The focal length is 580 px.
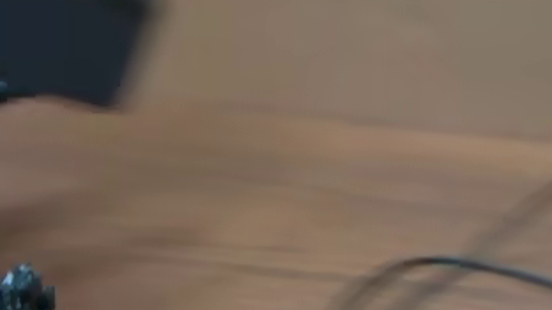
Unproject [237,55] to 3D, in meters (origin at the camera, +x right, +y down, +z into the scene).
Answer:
(-0.046, -0.127, 0.731)

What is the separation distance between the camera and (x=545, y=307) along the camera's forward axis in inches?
14.88

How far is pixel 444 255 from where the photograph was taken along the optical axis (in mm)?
439

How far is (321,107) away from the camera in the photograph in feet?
2.309

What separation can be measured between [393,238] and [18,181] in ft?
1.258

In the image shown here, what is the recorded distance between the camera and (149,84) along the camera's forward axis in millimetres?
819

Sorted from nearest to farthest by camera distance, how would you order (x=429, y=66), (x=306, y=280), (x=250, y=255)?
(x=306, y=280)
(x=250, y=255)
(x=429, y=66)

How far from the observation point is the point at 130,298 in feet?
1.427

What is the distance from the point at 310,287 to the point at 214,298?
68mm

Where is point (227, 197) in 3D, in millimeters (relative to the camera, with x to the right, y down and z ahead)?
(-43, 38, 547)

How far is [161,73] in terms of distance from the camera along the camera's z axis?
800 mm

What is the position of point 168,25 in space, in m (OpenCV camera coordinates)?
(-0.139, -0.171, 0.761)

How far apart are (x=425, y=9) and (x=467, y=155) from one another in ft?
0.529

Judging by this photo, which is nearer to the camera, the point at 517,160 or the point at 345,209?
the point at 345,209

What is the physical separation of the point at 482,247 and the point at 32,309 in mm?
404

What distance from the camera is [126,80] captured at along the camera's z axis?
32.7 cm

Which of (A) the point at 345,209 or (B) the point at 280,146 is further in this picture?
(B) the point at 280,146

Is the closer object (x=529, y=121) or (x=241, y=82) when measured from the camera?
(x=529, y=121)

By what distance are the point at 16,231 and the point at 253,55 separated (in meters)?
0.331

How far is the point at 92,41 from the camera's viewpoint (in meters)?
0.304

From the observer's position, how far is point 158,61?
31.23 inches

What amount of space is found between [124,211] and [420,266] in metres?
0.268

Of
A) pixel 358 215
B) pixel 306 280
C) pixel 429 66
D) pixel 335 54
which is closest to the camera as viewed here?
pixel 306 280
